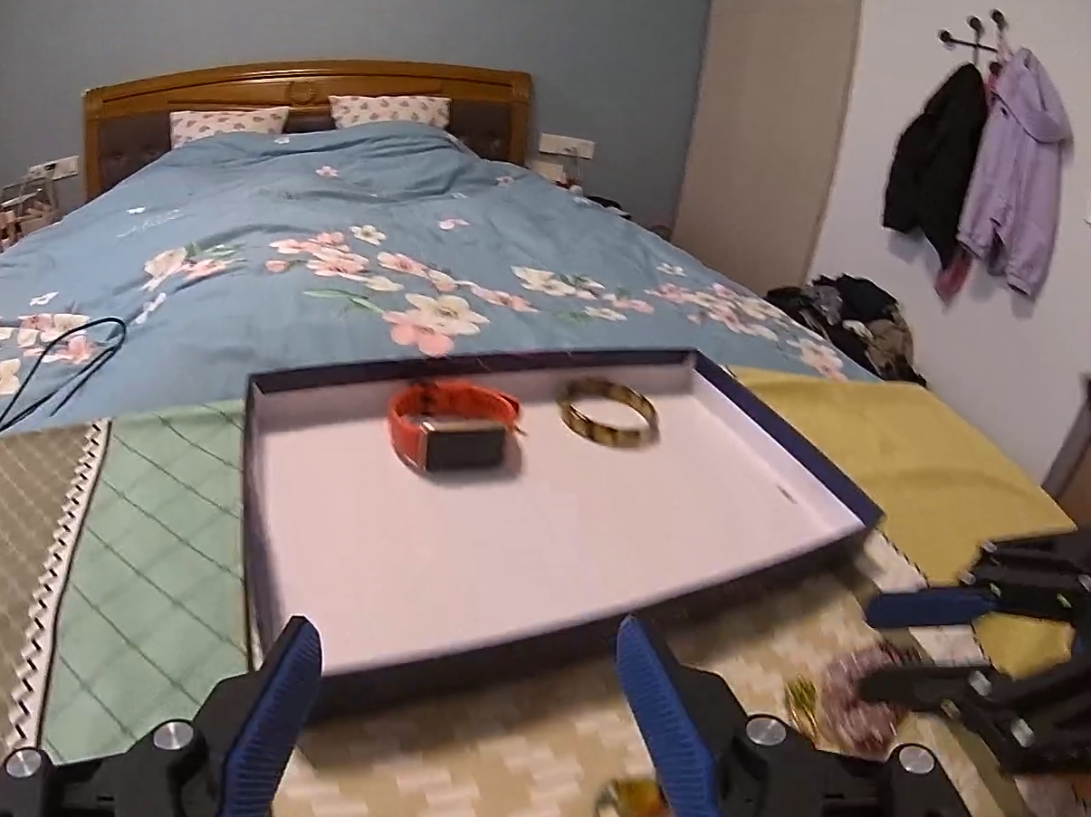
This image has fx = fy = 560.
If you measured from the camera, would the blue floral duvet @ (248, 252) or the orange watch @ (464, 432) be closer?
orange watch
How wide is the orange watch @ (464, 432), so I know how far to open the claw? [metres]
0.061
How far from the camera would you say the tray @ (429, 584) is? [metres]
0.215
